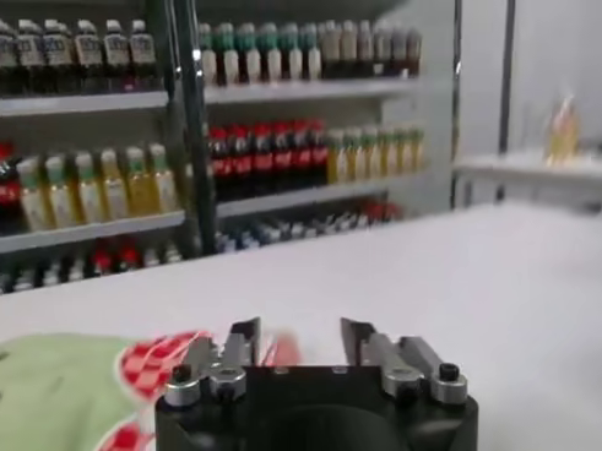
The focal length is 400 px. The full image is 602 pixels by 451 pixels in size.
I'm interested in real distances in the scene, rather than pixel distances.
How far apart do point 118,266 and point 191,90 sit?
58.7 cm

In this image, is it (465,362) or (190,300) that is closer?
(465,362)

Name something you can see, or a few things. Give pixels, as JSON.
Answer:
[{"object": "T-shirt", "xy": [20, 394]}]

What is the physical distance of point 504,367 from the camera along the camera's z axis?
316 millimetres

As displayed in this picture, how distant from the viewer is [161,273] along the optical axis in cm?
52.6

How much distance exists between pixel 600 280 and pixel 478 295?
0.473 feet

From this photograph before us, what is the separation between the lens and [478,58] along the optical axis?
2377mm

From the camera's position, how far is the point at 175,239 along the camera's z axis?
142.8 centimetres

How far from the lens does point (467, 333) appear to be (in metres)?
0.36

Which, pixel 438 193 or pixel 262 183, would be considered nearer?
pixel 262 183

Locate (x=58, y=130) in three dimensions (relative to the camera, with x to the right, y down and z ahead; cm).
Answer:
(-82.4, -32.2, 131.8)

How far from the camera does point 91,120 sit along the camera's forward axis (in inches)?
53.30

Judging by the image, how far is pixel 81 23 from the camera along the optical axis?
1102mm

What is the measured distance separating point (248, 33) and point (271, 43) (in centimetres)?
8.3

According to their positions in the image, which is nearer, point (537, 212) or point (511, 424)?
point (511, 424)

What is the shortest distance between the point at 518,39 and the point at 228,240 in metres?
2.17

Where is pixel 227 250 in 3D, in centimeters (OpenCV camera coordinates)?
(-25.3, 8.6, 136.5)

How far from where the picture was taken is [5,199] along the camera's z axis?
1.05 m
